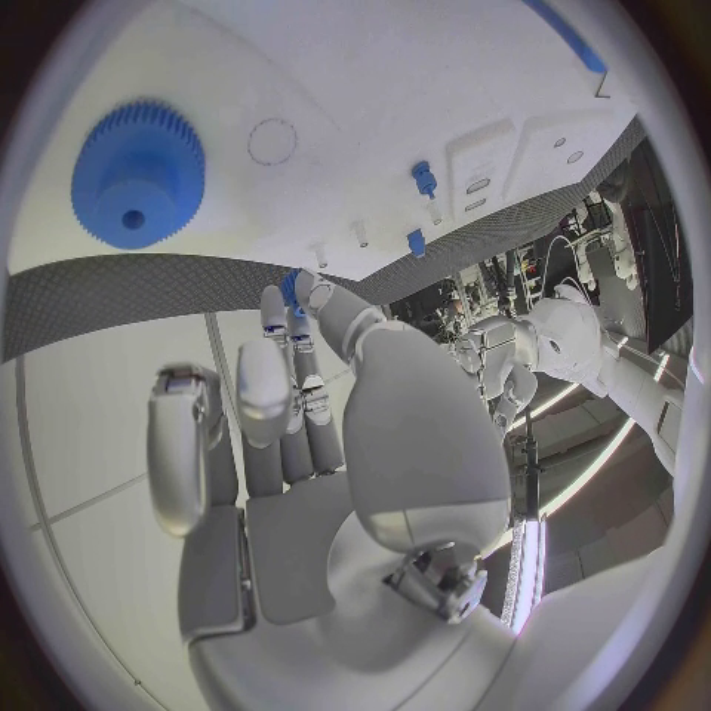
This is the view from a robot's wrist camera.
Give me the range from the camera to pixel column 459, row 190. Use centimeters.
Maybe 14.0 cm.

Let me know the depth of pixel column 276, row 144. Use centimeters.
About 7.2 cm from the camera.

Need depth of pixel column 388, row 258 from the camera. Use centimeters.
I'd estimate 28.6 cm.

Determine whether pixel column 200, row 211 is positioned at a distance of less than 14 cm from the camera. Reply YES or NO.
YES

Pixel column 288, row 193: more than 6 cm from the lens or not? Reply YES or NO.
YES

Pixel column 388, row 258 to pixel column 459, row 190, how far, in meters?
Around 0.152 m.

